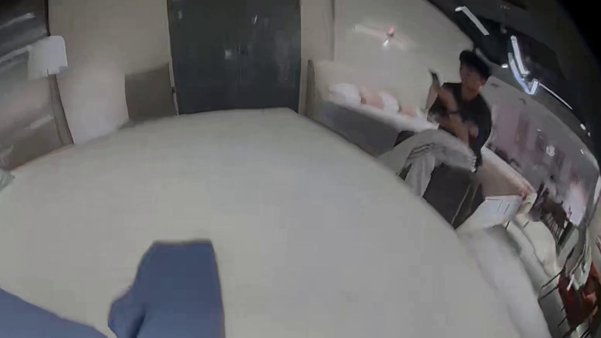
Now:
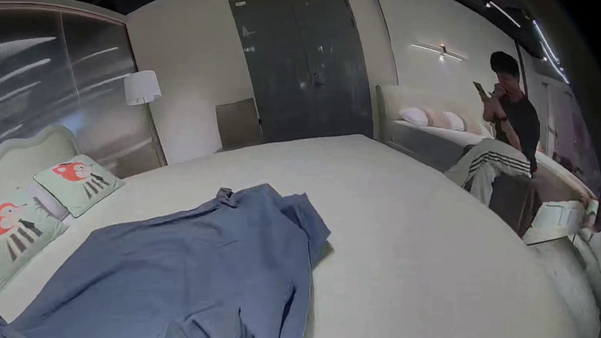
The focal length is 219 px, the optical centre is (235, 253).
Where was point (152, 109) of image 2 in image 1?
[59, 80]
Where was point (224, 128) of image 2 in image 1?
[132, 99]
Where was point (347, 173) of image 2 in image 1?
[268, 168]
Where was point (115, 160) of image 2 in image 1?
[11, 144]
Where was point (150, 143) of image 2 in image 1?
[52, 120]
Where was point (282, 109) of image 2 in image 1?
[201, 78]
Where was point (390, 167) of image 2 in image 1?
[325, 159]
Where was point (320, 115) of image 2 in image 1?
[243, 86]
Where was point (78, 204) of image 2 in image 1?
out of view
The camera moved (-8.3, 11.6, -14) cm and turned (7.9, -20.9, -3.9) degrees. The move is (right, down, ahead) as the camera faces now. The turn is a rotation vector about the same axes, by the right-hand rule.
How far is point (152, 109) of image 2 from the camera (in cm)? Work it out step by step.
In image 1: (59, 80)
Lens distortion: too large to triangulate
Depth ≈ 234.4 cm
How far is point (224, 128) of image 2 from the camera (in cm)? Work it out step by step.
In image 1: (132, 99)
Lens distortion: too large to triangulate
Depth ≈ 181.0 cm
